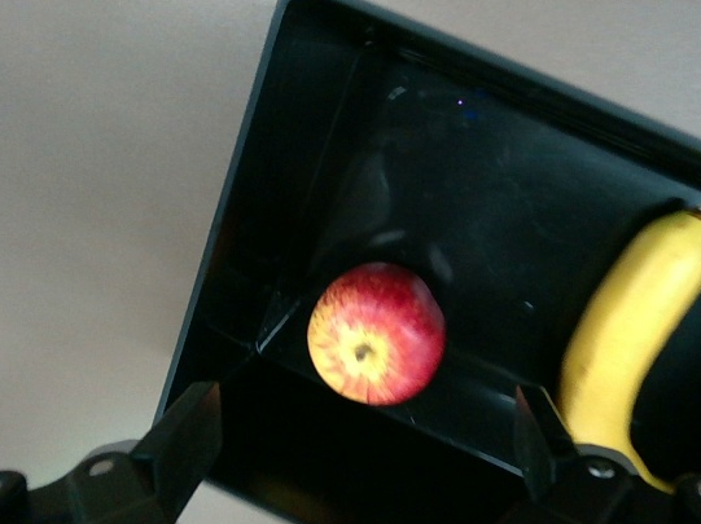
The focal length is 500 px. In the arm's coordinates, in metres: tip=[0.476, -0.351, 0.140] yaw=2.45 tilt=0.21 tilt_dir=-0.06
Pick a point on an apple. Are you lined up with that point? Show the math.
Apple: at (376, 334)
Where the gripper would land: (411, 304)
Error right in the picture ≈ -0.017 m
Error up in the picture ≈ -0.013 m
Picture right, in the arm's axes = (cos(yaw), sin(yaw)) = (cos(2.45), sin(2.45)) = (-0.770, 0.638)
Picture up, in the arm's axes = (-sin(yaw), cos(yaw)) = (-0.638, -0.770)
Move = error right · picture right + error up · picture up = -0.017 · (-0.770, 0.638) + (-0.013) · (-0.638, -0.770) = (0.021, -0.001) m
New position = tip + move = (0.476, -0.351) + (0.021, -0.001) = (0.497, -0.352) m
Length of the move = √(0.021² + (-0.001)²) = 0.021 m
Lined up (within 0.02 m)? 0.021 ≥ 0.02, so no
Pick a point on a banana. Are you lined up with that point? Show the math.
Banana: at (661, 272)
Where the gripper would land: (411, 304)
Error right in the picture ≈ 0.124 m
Error up in the picture ≈ 0.017 m
Picture right, in the arm's axes = (cos(yaw), sin(yaw)) = (cos(2.45), sin(2.45)) = (-0.770, 0.638)
Picture up, in the arm's axes = (-sin(yaw), cos(yaw)) = (-0.638, -0.770)
Move = error right · picture right + error up · picture up = 0.124 · (-0.770, 0.638) + 0.017 · (-0.638, -0.770) = (-0.106, 0.066) m
New position = tip + move = (0.476, -0.351) + (-0.106, 0.066) = (0.370, -0.285) m
Length of the move = √((-0.106)² + 0.066²) = 0.125 m
Lined up (within 0.02 m)? 0.125 ≥ 0.02, so no
